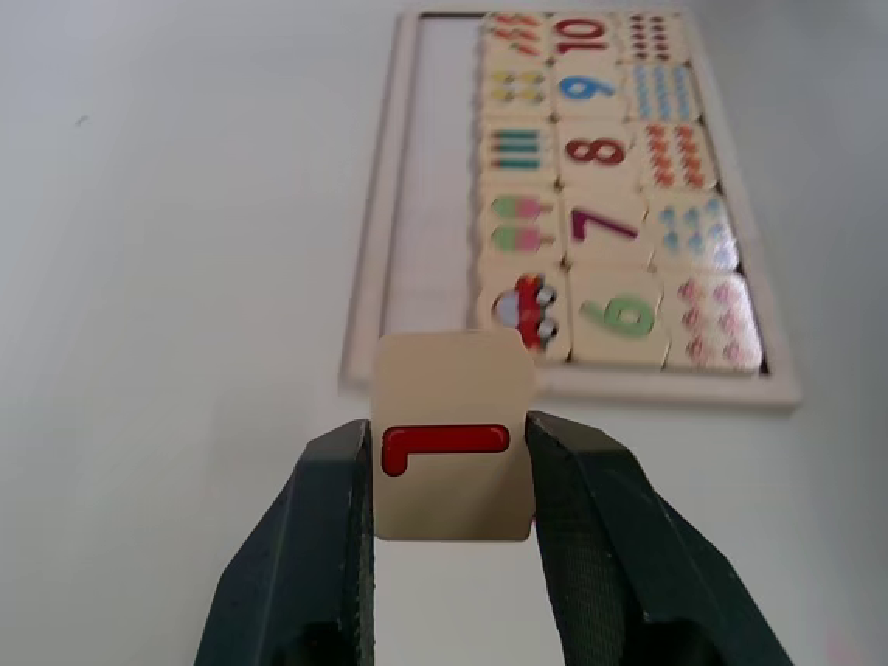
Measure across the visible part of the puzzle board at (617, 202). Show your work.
Actual size: about 14.1 cm
Edges: (371, 190), (751, 210)
Size in the image = sqrt((751 - 371)^2 + (210 - 190)^2) = 381 px
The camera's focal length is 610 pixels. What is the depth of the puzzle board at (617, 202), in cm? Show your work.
Distance from the camera = focal length * actual size / size in the image = 610 * 14.1 / 381 = 22.6 cm
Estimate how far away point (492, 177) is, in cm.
23.6
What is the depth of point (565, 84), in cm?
25.8
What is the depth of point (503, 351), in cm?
10.0
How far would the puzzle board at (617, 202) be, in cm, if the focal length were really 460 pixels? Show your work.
Distance from the camera = focal length * actual size / size in the image = 460 * 14.1 / 381 = 17.0 cm
